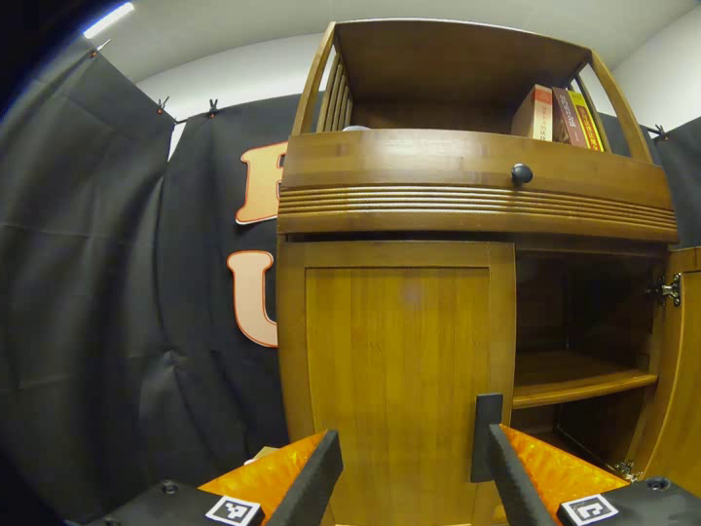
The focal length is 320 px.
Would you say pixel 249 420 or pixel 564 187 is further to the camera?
pixel 249 420

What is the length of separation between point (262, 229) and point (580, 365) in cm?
95.1

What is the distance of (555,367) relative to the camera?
1.480ft

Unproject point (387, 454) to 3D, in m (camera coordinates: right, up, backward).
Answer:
(0.035, -0.275, -0.326)

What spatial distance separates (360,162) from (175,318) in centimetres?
86.7

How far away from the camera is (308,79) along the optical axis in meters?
0.502

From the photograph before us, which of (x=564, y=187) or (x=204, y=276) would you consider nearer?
(x=564, y=187)

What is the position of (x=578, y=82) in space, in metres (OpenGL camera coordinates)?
(0.555, 0.581, -0.525)

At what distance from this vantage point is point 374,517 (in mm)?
317

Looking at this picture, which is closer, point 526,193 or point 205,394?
point 526,193

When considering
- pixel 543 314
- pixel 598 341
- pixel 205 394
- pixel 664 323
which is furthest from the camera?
pixel 205 394

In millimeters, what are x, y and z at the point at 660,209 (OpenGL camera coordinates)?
(452, 112, -287)

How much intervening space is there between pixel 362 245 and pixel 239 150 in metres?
0.965

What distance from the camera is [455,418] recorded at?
320 mm

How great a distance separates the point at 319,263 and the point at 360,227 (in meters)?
0.066

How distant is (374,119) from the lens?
0.864m

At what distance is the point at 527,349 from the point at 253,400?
2.896ft

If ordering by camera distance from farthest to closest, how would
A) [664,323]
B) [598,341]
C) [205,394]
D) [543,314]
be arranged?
[205,394] → [543,314] → [598,341] → [664,323]

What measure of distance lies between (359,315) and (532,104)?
2.155ft

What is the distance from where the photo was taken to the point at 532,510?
2.08 inches

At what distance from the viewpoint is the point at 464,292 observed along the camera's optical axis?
13.25 inches

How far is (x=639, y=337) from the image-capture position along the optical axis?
342mm

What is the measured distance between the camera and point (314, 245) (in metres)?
0.362
